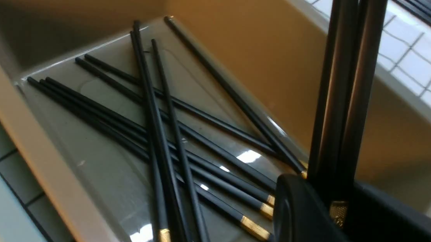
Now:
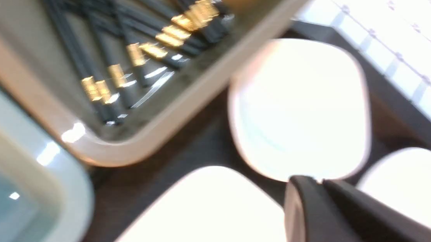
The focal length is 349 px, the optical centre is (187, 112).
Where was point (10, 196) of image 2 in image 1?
out of view
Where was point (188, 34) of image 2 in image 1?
hidden
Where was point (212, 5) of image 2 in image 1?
hidden
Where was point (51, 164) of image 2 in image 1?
out of view
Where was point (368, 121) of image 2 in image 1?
out of view
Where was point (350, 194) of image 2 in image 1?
on the gripper
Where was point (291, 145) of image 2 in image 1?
out of view
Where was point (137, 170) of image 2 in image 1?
out of view
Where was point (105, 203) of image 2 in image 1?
out of view
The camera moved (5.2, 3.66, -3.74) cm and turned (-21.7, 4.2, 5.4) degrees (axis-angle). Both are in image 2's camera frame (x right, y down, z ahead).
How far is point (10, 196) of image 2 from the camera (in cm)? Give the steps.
In image 1: out of view, so can't triangulate
Estimated depth ≈ 24.6 cm
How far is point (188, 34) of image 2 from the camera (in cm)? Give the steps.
In image 1: hidden, so can't triangulate
Estimated depth ≈ 31.1 cm
